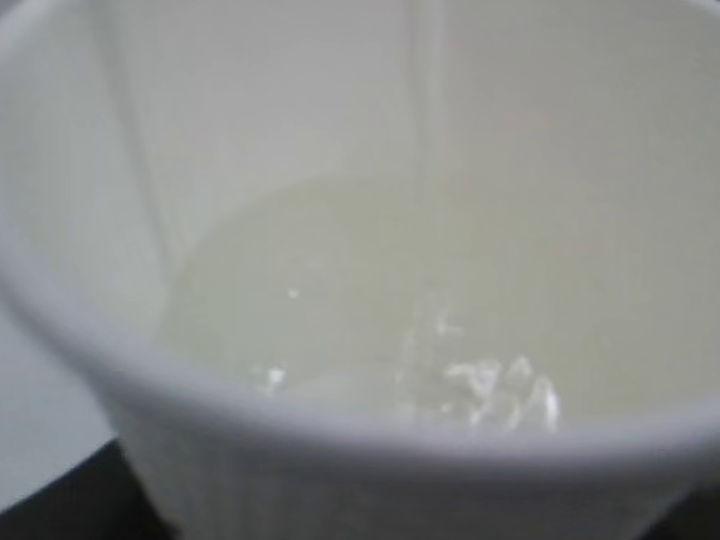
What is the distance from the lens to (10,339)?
321 millimetres

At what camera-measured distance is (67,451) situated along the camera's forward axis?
27.2 cm

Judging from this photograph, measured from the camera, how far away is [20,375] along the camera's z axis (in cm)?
30.2

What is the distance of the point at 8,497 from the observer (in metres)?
0.253

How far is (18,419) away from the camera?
28.2 centimetres

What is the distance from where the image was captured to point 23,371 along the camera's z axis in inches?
11.97

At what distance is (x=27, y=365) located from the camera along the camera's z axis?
1.007ft
